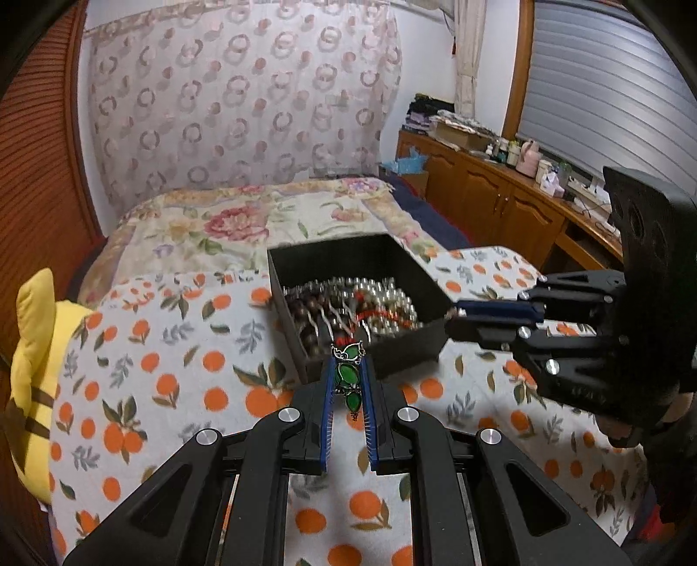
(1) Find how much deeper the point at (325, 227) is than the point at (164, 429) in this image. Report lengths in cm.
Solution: roughly 80.6 cm
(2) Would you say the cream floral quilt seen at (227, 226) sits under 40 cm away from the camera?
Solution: no
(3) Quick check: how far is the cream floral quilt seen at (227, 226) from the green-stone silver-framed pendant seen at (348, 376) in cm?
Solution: roughly 96.6 cm
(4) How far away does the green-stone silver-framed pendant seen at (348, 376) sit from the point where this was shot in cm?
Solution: roughly 11.6 cm
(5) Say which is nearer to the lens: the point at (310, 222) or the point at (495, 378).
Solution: the point at (495, 378)
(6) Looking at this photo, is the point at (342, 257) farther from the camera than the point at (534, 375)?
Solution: yes
